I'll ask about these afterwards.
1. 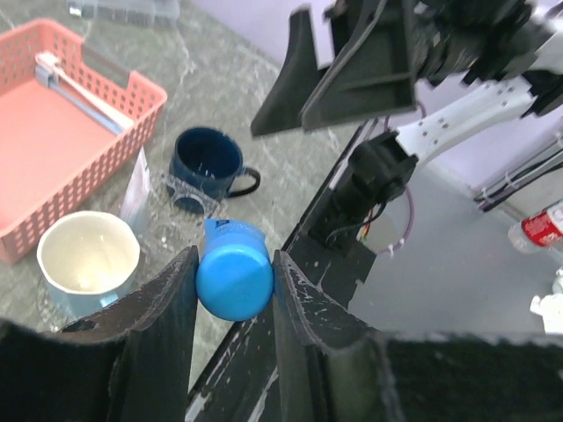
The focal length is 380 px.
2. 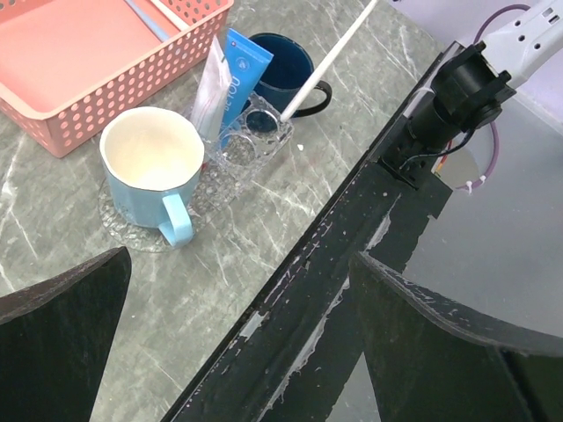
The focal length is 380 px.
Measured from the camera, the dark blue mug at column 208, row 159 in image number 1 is 53.7 centimetres away.
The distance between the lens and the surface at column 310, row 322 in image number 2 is 40.8 centimetres.
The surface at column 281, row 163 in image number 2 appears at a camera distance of 49.0 centimetres.
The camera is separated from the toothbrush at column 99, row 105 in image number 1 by 54.0 centimetres.
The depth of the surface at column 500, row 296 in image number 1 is 68.8 centimetres.
